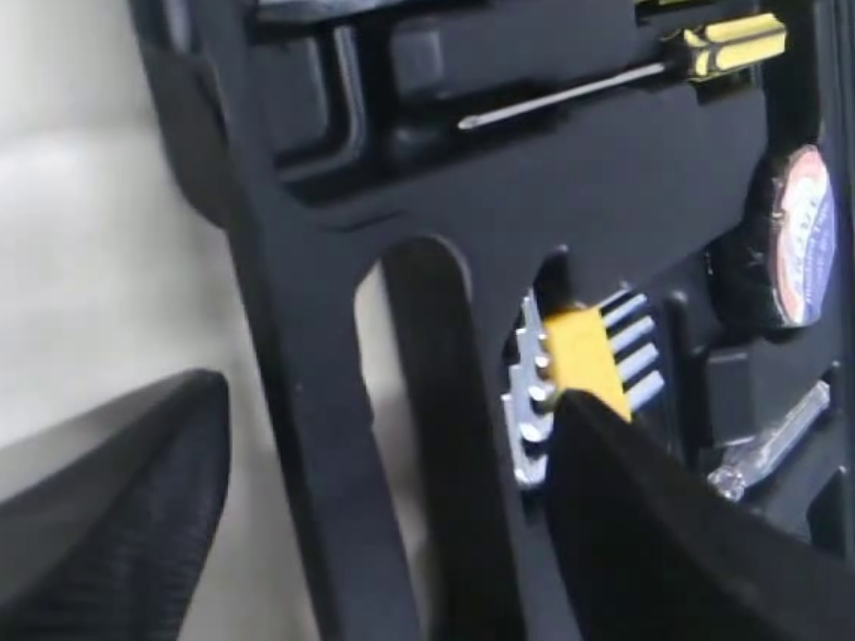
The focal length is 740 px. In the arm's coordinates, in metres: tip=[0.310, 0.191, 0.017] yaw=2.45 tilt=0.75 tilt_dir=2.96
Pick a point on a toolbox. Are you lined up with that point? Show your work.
Toolbox: at (320, 138)
Going straight down, the gripper lands at: (383, 458)
Error right in the image ≈ -0.004 m
Error up in the image ≈ 0.053 m
Image right, in the arm's axes = (cos(yaw), sin(yaw)) = (cos(2.45), sin(2.45)) = (-0.770, 0.638)
Image up, in the arm's axes = (-sin(yaw), cos(yaw)) = (-0.638, -0.770)
Move = error right × image right + error up × image up = -0.004 × (-0.770, 0.638) + 0.053 × (-0.638, -0.770) = (-0.031, -0.043) m
Goal = tip + move = (0.310, 0.191) + (-0.031, -0.043) = (0.279, 0.148) m
Length of the move = √((-0.031)² + (-0.043)²) = 0.053 m
Lined up (within 0.02 m)? 0.053 ≥ 0.02, so no
